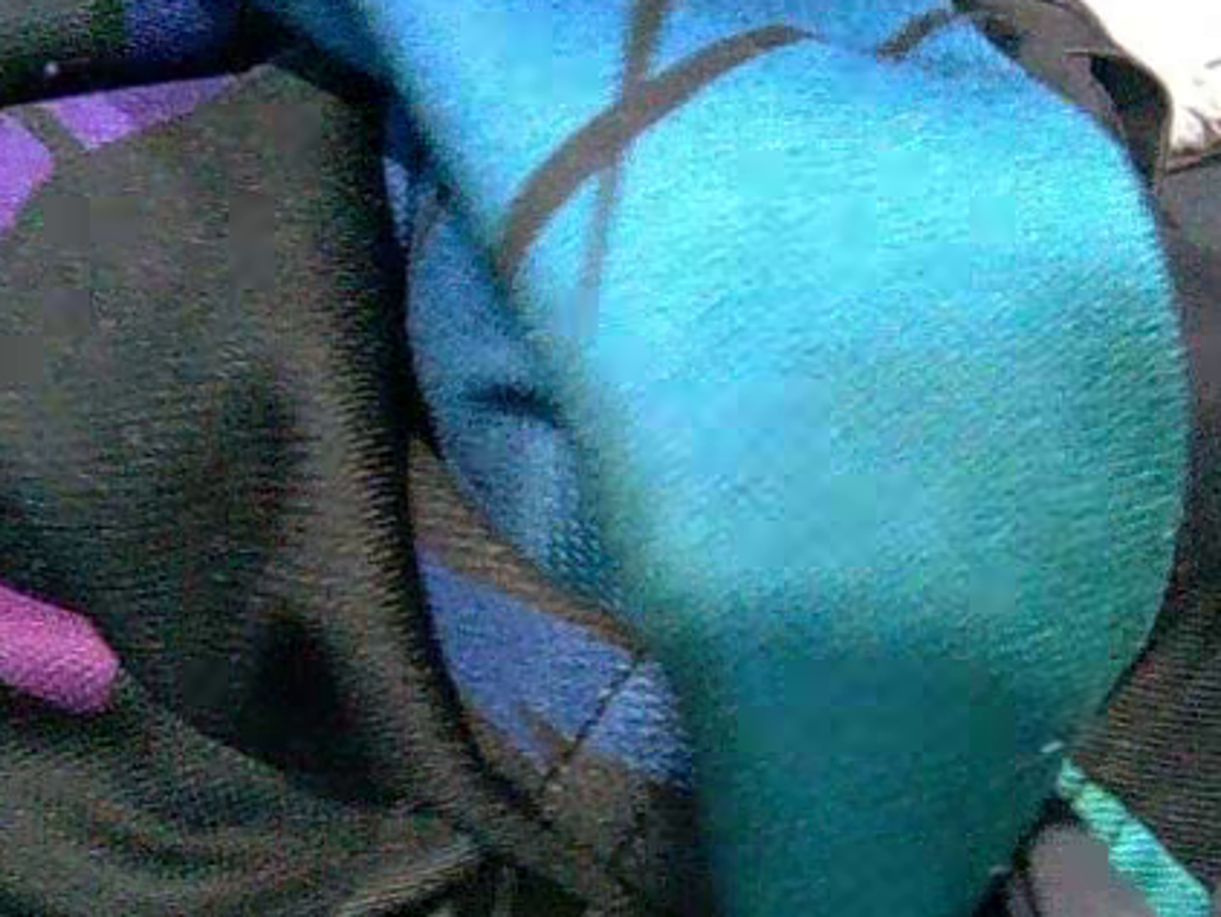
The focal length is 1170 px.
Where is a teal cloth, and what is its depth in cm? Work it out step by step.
Position in the image: (854, 337)
Edge pixels: (611, 595), (1170, 304)
Span in the image = √((1170 - 611)² + (595 - 304)²) = 630 px
Real span ≈ 3.7 cm
Depth = focal length · real span / span in the image = 1170 · 3.7 / 630 = 6.9 cm
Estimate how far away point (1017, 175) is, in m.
0.069
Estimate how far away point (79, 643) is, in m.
0.095
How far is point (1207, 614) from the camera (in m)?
0.100
